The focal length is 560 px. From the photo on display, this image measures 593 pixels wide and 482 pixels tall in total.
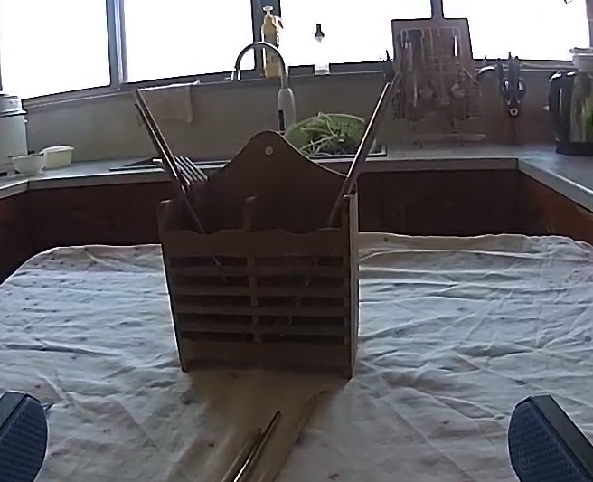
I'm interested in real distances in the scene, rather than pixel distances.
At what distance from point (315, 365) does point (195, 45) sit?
199.5 centimetres

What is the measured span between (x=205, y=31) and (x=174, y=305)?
194.8cm

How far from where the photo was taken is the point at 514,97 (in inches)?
64.55

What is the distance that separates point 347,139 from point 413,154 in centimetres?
24.7

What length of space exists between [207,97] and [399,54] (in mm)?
721

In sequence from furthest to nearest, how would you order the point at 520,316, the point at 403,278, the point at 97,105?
1. the point at 97,105
2. the point at 403,278
3. the point at 520,316

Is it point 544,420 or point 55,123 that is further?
point 55,123

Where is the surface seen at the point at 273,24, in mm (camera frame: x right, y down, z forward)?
(-78, -775, 1895)

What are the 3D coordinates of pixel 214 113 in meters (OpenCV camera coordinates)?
(-0.297, -0.466, 1.987)

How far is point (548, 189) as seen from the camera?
108.0 centimetres

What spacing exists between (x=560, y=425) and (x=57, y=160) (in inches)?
78.97

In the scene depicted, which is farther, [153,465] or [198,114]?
[198,114]

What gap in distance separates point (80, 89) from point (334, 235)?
2.179 meters

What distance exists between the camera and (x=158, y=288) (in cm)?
65.2

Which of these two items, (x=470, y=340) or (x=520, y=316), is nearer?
(x=470, y=340)

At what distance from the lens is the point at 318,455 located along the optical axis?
322 mm

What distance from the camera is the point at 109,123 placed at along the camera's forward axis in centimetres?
207.0

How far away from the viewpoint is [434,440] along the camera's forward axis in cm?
32.5

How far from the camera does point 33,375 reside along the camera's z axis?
42.7cm

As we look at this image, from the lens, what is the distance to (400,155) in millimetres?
1497

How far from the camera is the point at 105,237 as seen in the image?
1575 mm

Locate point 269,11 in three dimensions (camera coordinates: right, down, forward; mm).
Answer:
(-91, -828, 1891)

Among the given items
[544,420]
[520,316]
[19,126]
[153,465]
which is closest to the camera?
[544,420]
